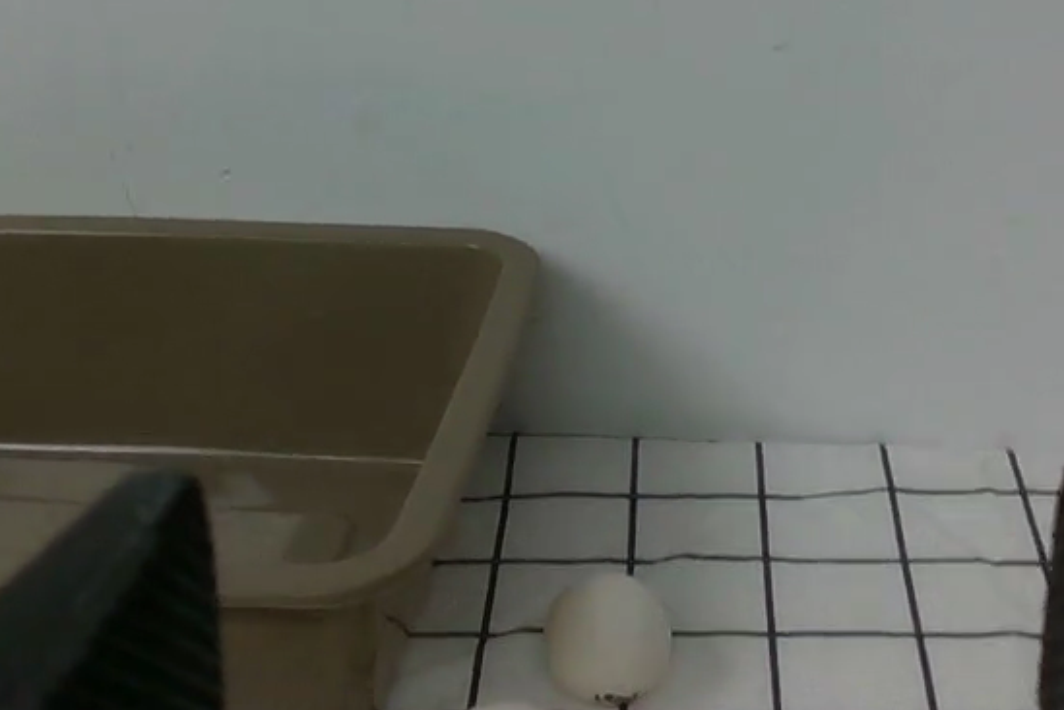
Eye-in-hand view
Would you mind estimating how wide the ball @ column 605, row 635 is? Roughly is fine.
4cm
